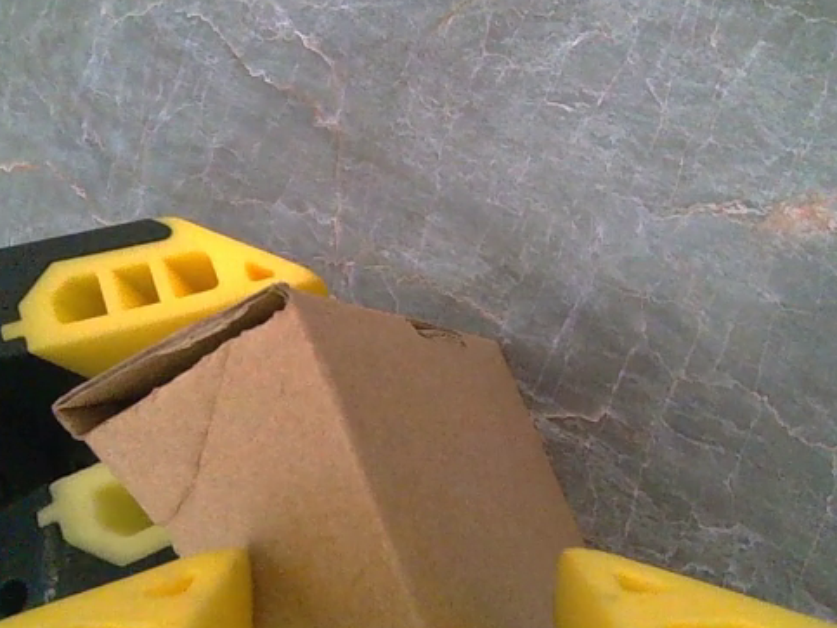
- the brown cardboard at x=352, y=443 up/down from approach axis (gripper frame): up 21 millimeters
